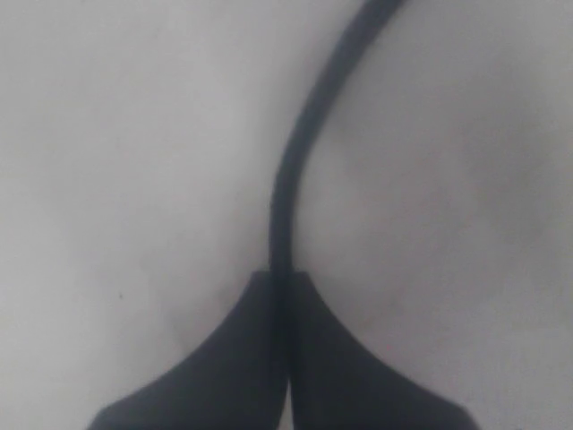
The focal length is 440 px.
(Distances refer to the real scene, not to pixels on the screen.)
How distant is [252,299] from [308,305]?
1.2cm

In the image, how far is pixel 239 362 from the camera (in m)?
0.07

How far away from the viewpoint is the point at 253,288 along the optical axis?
0.10m

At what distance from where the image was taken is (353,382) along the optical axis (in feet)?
0.21

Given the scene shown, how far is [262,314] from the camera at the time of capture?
0.298ft

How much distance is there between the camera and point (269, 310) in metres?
0.09

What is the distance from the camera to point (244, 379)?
0.225 feet

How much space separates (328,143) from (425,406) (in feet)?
0.24

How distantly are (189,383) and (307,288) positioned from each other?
4.4 centimetres

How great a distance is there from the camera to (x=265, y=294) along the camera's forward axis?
0.10 m

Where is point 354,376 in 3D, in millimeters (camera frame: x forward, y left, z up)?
(66, -10, -27)

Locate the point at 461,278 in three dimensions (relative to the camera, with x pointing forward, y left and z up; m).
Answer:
(0.117, -0.046, -0.022)

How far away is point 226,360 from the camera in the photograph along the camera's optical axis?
7.2cm

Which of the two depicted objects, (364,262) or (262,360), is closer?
(262,360)

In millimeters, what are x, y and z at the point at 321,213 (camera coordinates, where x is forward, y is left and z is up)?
(120, -10, -5)

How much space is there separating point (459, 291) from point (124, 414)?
91 mm

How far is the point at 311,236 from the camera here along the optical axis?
4.79 inches
